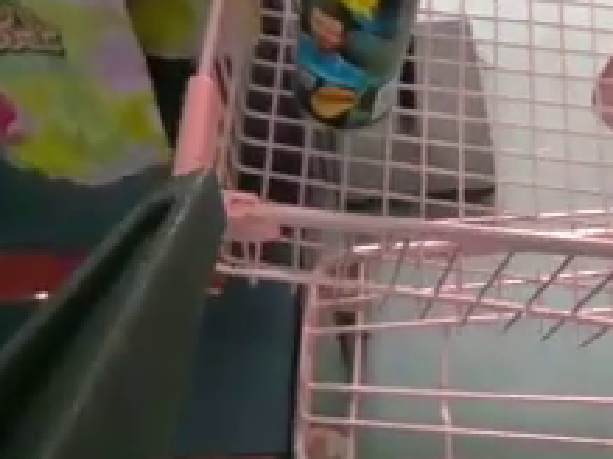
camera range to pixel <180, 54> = 0.73 m
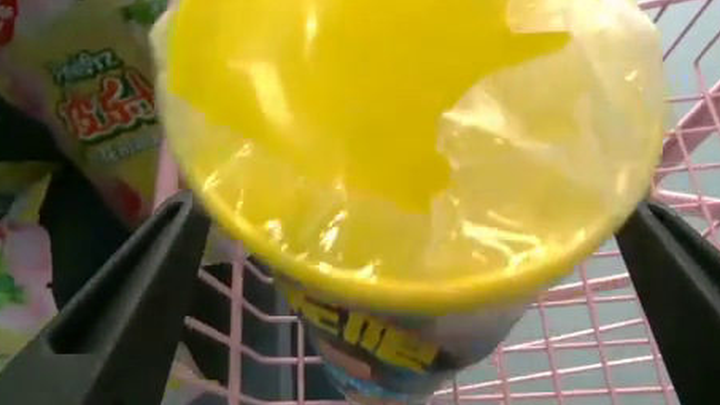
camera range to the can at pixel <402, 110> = 0.07 m
